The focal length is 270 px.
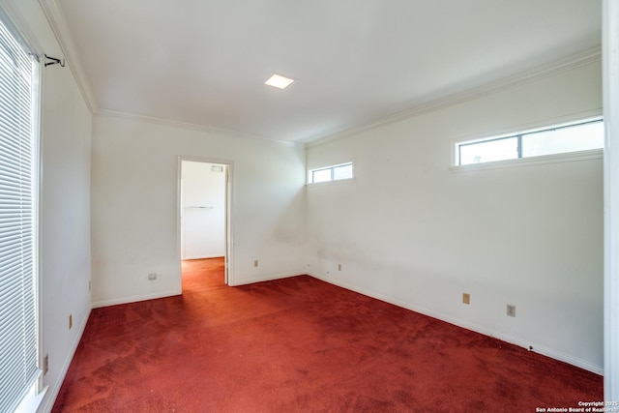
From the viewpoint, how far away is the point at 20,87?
1.38 metres

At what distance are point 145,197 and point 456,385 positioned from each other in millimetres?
4092

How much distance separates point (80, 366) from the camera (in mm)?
2213

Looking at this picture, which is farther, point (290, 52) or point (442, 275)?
point (442, 275)

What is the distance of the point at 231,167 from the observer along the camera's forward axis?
4.48 meters

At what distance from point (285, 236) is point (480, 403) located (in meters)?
3.69

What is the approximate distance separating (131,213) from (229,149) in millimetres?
1703

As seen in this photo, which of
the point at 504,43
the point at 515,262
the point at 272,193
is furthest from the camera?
the point at 272,193

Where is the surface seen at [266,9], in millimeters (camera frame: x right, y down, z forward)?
(-274, -1256, 1724)

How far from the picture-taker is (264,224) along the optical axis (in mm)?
4824

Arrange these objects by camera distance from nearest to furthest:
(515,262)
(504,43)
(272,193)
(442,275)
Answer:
(504,43) → (515,262) → (442,275) → (272,193)

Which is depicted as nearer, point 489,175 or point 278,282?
point 489,175

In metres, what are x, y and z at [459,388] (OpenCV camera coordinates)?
(1.10, 1.33, 1.98)

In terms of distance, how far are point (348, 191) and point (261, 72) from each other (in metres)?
2.38

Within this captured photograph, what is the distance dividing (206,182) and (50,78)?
5.38m

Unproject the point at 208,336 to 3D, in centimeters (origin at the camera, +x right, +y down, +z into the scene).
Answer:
(-103, 132, 275)

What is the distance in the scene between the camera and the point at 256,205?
4730 millimetres

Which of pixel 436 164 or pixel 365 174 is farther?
pixel 365 174

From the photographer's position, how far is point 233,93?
2.96 metres

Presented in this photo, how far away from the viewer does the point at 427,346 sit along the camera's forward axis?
101 inches

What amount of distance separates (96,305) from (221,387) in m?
2.54

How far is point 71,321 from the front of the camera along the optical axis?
7.57 ft

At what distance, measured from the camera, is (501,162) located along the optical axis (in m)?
2.65
